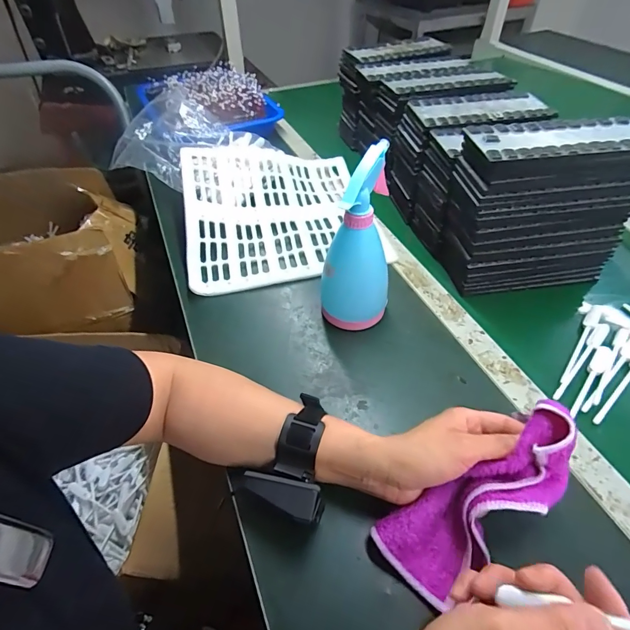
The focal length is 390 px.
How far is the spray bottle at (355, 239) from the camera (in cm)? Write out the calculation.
Endpoints: (372, 144), (362, 331)
True size ~ 21.3 cm
Size in pixels = sqrt((372 - 362)**2 + (331 - 144)**2) = 187 px
Distance = focal length * true size / size in pixels = 390 * 21.3 / 187 = 44.4 cm
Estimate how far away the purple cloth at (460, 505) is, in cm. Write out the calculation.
Endpoints: (387, 562), (575, 423)
True size ~ 18.5 cm
Size in pixels = sqrt((575 - 387)**2 + (562 - 423)**2) = 234 px
Distance = focal length * true size / size in pixels = 390 * 18.5 / 234 = 30.8 cm
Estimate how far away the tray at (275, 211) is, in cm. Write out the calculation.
Endpoints: (184, 217), (343, 217)
True size ~ 26.3 cm
Size in pixels = 343 - 184 = 159 px
Distance = focal length * true size / size in pixels = 390 * 26.3 / 159 = 64.5 cm
